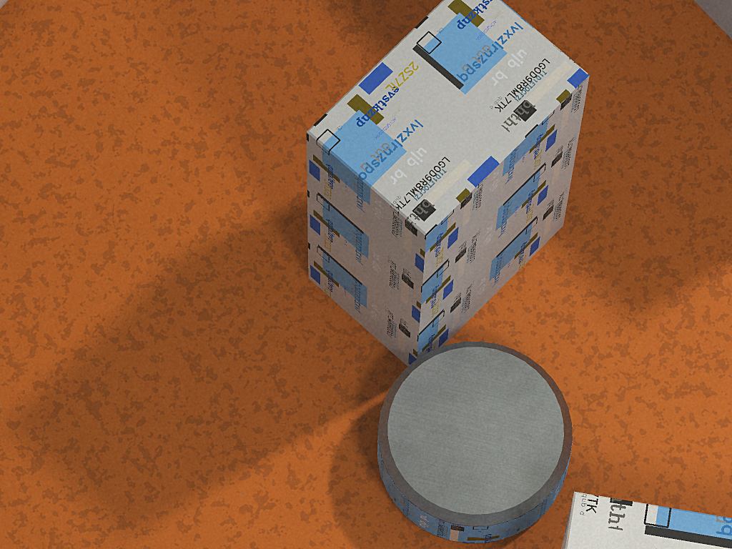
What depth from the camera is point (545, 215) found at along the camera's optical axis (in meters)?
1.508

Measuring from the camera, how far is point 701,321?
5.036 ft

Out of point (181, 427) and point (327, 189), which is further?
point (181, 427)

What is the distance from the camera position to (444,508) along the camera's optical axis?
1465mm

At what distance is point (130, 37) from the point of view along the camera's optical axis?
1.583 metres

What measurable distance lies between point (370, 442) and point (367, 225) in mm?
136

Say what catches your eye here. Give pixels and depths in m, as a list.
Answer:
- box (442,173): 1.377 m

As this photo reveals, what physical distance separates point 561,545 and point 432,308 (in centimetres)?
12.4

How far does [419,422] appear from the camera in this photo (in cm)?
147.9

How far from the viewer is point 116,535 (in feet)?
4.908

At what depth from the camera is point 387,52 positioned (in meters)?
1.581

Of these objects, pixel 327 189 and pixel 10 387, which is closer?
pixel 327 189

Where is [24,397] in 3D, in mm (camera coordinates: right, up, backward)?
(-153, -55, -1519)

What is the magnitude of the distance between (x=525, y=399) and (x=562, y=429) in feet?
0.071

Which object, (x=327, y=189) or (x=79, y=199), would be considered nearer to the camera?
(x=327, y=189)

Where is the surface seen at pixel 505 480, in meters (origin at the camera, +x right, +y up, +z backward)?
(0.060, -0.089, -1.470)

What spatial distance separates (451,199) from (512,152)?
3.3 cm

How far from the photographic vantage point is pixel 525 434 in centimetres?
147.8
